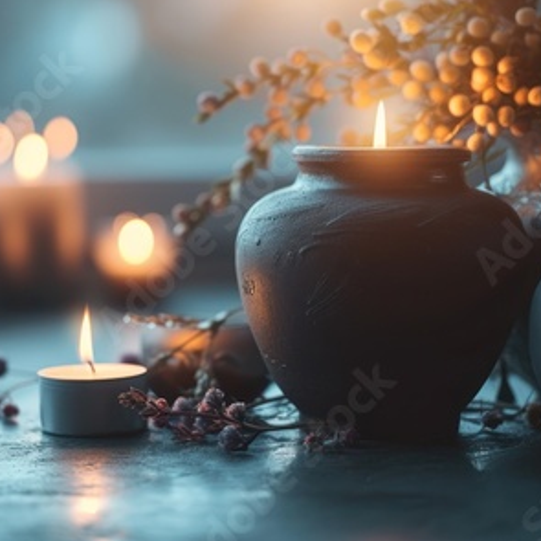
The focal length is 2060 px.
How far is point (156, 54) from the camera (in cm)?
126.3
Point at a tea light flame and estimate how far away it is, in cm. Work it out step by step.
Pixel: (87, 340)
Edges: (85, 307), (92, 371)
Span in pixels = √((92 - 85)² + (371 - 307)²) = 64 px
Physical span ≈ 2.4 cm
Depth = focal length × physical span / span in pixels = 2060 × 2.4 / 64 = 77.2 cm
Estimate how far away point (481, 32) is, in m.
0.768
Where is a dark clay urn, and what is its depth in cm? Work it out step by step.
Pixel: (380, 287)
Edges: (362, 151), (402, 437)
Span in pixels = √((402 - 362)² + (437 - 151)²) = 289 px
Physical span ≈ 10.1 cm
Depth = focal length × physical span / span in pixels = 2060 × 10.1 / 289 = 72.0 cm
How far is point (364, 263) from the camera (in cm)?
71.2
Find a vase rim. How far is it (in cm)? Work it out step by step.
Pixel: (382, 154)
Edges: (294, 153), (470, 154)
Span in pixels = √((470 - 294)² + (154 - 153)²) = 176 px
Physical span ≈ 6.2 cm
Depth = focal length × physical span / span in pixels = 2060 × 6.2 / 176 = 72.6 cm
